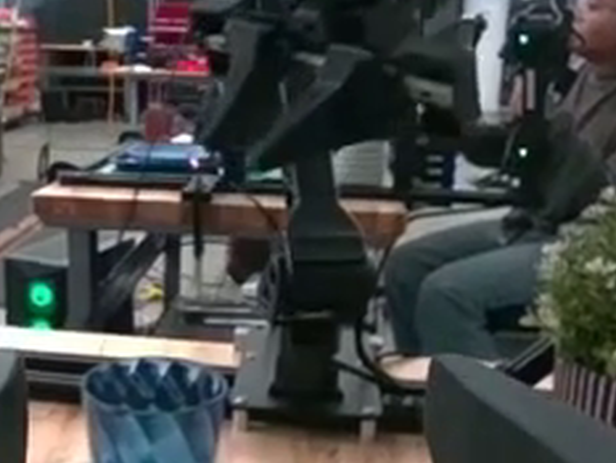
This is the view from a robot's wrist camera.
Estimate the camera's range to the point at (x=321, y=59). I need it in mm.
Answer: 552 millimeters.
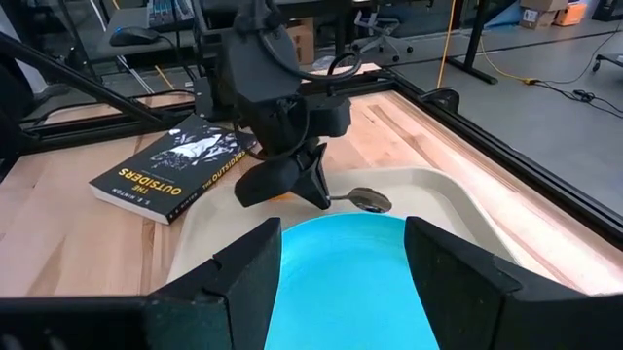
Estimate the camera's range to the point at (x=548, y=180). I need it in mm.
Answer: 426 millimeters.
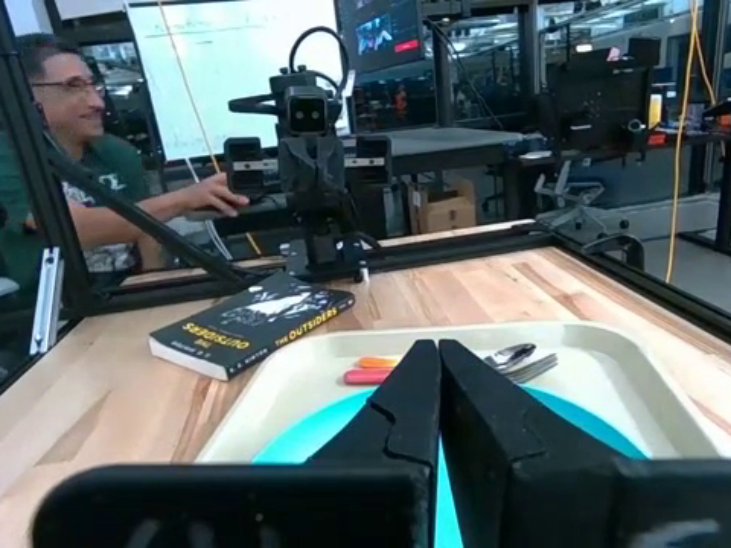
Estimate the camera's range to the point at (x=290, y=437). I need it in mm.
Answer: 346 millimeters.
